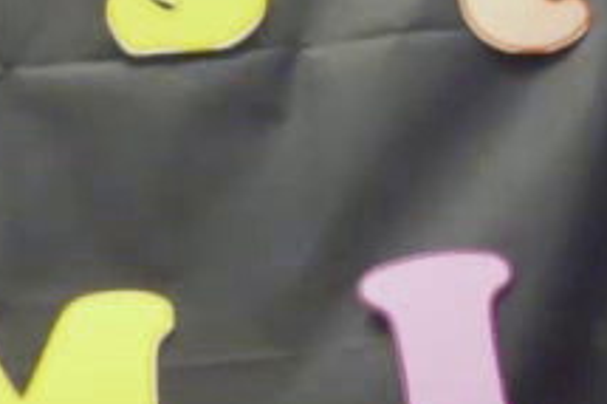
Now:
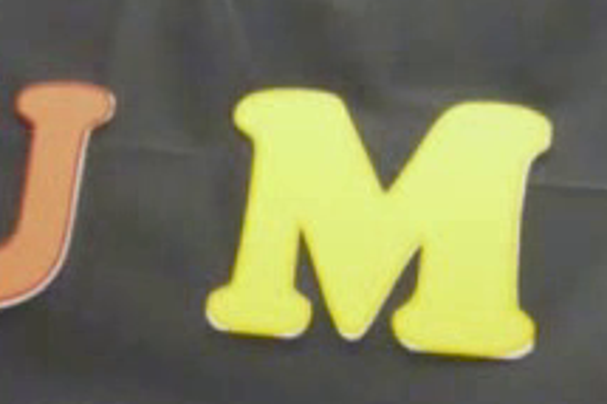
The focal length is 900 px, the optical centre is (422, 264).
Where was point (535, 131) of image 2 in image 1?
[156, 313]
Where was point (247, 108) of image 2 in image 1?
out of view
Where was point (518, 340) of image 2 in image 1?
out of view
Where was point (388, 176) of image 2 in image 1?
[21, 381]
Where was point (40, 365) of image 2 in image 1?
out of view
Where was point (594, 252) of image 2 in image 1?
out of view
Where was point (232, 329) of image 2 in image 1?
out of view
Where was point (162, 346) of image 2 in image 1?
out of view
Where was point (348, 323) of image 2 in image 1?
out of view
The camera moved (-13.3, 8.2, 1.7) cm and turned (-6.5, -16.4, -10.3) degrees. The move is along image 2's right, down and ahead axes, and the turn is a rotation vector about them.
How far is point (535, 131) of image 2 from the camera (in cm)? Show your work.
In image 1: (156, 313)
Lens distortion: too large to triangulate
Estimated depth ≈ 94.3 cm
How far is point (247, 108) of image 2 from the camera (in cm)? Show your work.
In image 1: out of view, so can't triangulate
Estimated depth ≈ 97.5 cm
